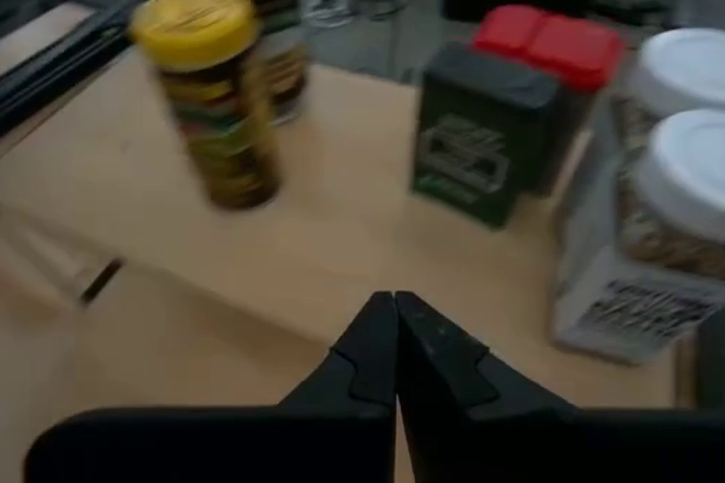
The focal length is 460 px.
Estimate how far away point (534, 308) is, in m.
0.225
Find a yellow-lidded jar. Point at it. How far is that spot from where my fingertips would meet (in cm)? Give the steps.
Where the fingertips would meet: pixel (395, 307), depth ≈ 10.9 cm
Yellow-lidded jar: pixel (194, 24), depth ≈ 18.6 cm
Ahead = object depth - fingertip depth = 18.6 - 10.9 = 7.7 cm
Right of the fingertips ≈ -7.4 cm
Down from the fingertips ≈ -10.2 cm
Total distance = √(ahead² + right² + down²) = √(7.7² + (-7.4)² + (-10.2)²) = 14.8 cm
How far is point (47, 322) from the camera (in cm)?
39.2
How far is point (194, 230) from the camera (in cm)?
26.2
